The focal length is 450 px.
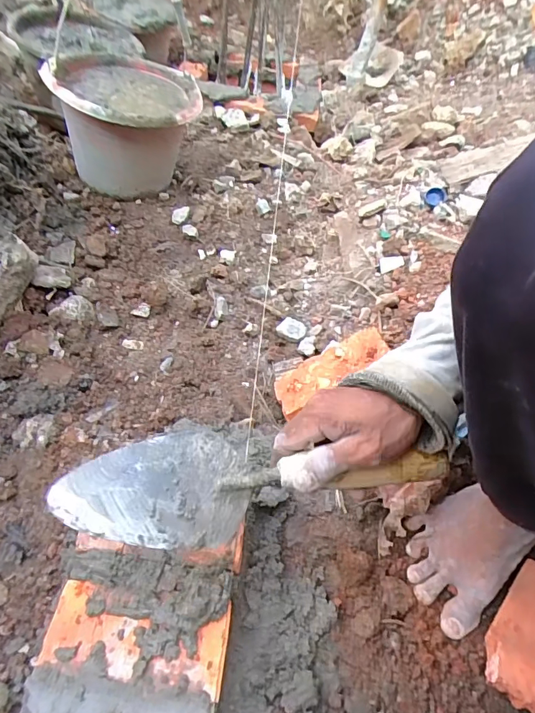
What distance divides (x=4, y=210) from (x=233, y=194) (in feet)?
1.355

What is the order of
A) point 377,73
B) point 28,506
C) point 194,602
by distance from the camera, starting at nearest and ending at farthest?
point 194,602
point 28,506
point 377,73

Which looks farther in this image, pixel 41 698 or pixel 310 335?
pixel 310 335

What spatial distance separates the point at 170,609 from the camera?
383 millimetres

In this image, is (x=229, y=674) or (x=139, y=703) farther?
(x=229, y=674)

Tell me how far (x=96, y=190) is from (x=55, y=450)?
560mm

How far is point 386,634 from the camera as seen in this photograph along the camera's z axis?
447 millimetres

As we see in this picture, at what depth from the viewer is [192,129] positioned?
1.155m

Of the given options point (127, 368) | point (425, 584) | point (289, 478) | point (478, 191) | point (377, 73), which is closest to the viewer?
point (289, 478)

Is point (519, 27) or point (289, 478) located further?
point (519, 27)

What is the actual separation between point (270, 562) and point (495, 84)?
5.207 feet

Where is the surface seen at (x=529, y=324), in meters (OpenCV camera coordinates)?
(0.104, -0.013, 0.177)

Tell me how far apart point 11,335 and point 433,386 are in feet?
1.833

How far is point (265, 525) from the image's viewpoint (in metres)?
0.504

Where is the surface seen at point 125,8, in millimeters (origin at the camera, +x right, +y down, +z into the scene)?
(-359, -883, 1136)

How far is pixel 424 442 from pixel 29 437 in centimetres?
47.1

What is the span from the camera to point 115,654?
375 millimetres

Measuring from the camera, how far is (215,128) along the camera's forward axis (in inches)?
45.96

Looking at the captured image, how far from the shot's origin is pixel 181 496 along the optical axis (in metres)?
0.361

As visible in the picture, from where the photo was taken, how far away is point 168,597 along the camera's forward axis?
0.397 meters

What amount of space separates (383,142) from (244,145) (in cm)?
34.6

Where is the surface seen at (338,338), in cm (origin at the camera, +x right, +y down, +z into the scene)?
(10.6, -2.8, 67.3)

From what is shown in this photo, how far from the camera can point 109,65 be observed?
2.831 ft
